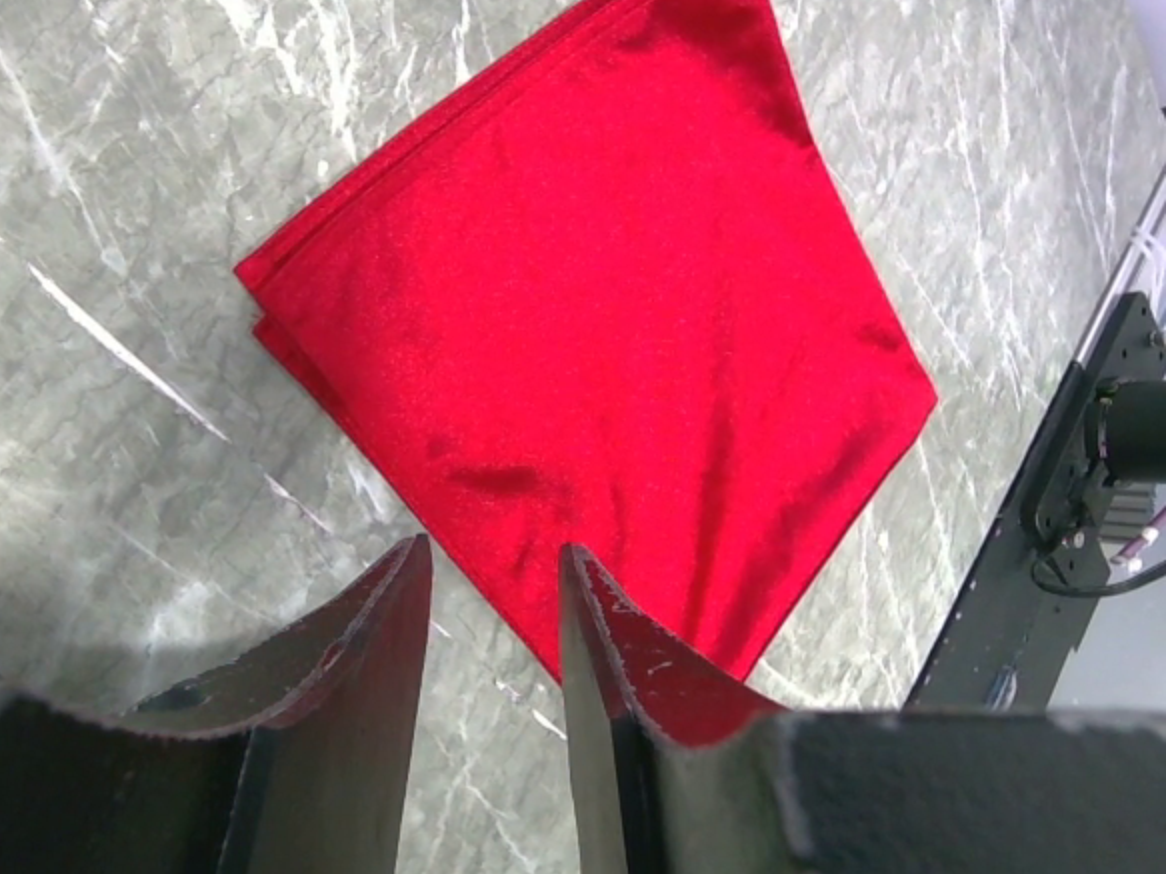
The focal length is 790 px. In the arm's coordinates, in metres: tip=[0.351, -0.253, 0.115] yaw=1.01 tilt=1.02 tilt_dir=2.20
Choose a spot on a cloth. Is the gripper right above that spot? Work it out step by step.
Cloth: pixel (591, 311)
Where the gripper would land: (329, 531)
Error right in the picture ≈ 0.092 m
Error up in the picture ≈ 0.078 m
Picture right, in the arm's axes = (cos(yaw), sin(yaw)) = (cos(1.01), sin(1.01)) = (0.532, 0.847)
Picture up, in the arm's axes = (-sin(yaw), cos(yaw)) = (-0.847, 0.532)
Move = error right * picture right + error up * picture up = 0.092 * (0.532, 0.847) + 0.078 * (-0.847, 0.532) = (-0.017, 0.119) m
Goal = tip + move = (0.351, -0.253) + (-0.017, 0.119) = (0.334, -0.134) m
Distance to move = sqrt((-0.017)^2 + 0.119^2) = 0.120 m
Lined up (within 0.02 m)? 0.120 >= 0.02, so no
